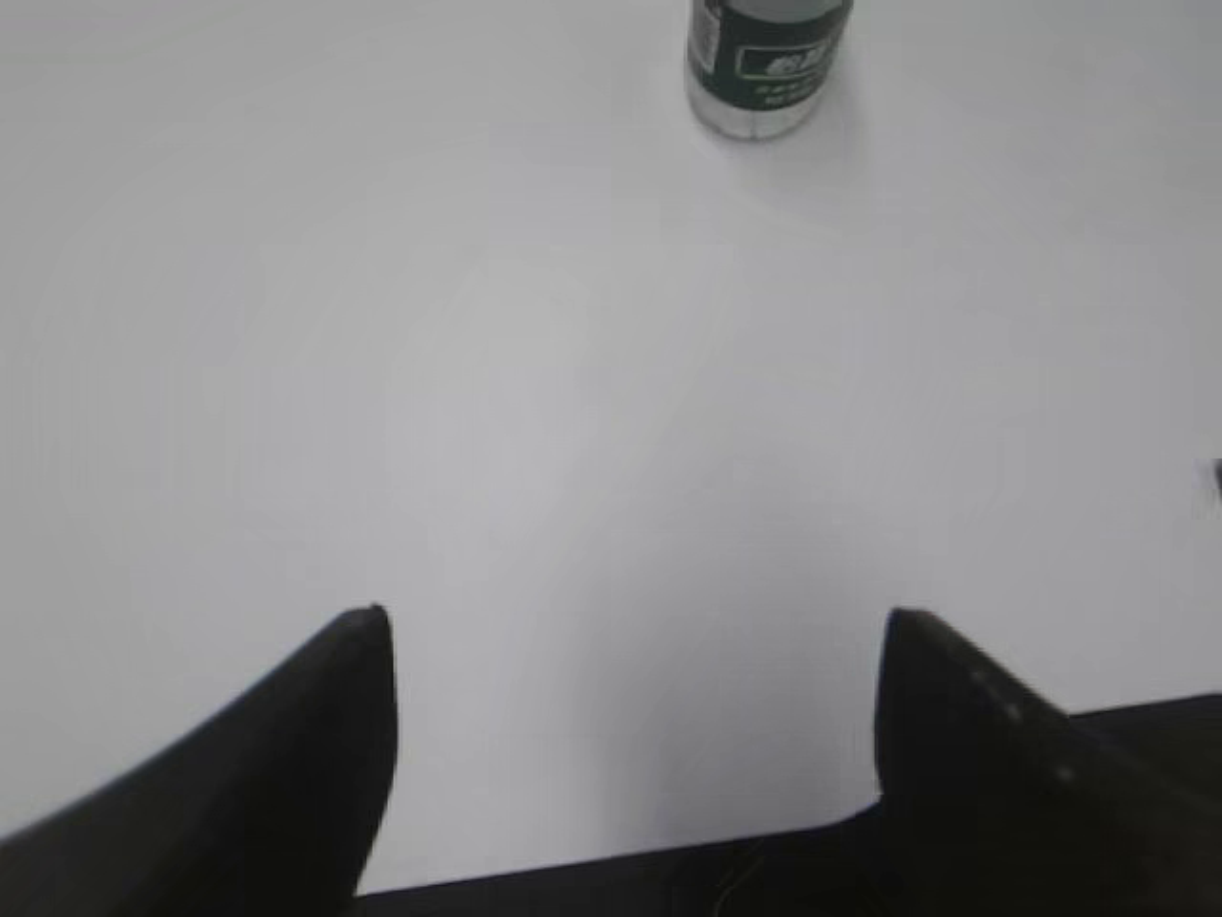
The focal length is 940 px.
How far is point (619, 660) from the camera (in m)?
0.340
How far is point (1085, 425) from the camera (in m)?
0.359
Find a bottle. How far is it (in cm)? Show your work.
Position in the image: (760, 56)
Opposite edges: (686, 69), (829, 69)
Size in the image = 829 - 686 = 143 px
Physical size ≈ 5.5 cm
Distance from the camera = focal length * physical size / size in the image = 940 * 5.5 / 143 = 36.2 cm
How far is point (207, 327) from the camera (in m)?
0.376
